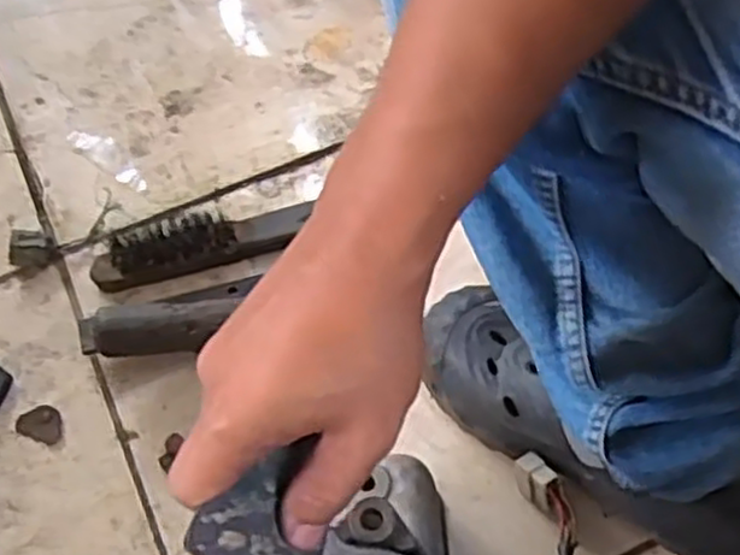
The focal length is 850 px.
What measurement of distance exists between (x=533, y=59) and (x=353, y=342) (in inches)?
4.42

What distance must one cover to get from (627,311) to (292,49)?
481 millimetres

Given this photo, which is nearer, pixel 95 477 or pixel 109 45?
pixel 95 477

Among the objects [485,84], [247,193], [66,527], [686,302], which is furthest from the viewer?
[247,193]

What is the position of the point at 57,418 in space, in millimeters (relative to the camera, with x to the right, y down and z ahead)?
(-230, 104, 629)

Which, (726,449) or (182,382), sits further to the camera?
(182,382)

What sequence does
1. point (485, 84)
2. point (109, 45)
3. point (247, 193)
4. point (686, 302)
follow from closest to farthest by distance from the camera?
point (485, 84), point (686, 302), point (247, 193), point (109, 45)

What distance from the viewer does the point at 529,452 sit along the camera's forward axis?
0.577 m

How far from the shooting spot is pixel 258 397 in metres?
0.294

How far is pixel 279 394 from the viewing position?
293 mm

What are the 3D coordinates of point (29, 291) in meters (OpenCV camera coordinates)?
(-0.271, 0.012, 0.686)

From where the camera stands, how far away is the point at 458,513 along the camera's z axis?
587 mm

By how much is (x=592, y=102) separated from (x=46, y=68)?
0.613m

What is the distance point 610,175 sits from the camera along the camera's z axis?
15.19 inches

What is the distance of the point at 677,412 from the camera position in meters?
0.454

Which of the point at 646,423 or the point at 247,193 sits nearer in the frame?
the point at 646,423

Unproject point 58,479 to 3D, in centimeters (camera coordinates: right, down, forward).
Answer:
(-22.1, 14.4, 60.6)

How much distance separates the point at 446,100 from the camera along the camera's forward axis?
27.8cm

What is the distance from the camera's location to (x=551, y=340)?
44.2 cm

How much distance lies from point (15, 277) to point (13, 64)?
23.4 cm

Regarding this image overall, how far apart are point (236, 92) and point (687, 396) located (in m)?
0.505

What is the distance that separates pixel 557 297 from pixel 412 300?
173mm

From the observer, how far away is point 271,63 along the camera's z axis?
0.804 m
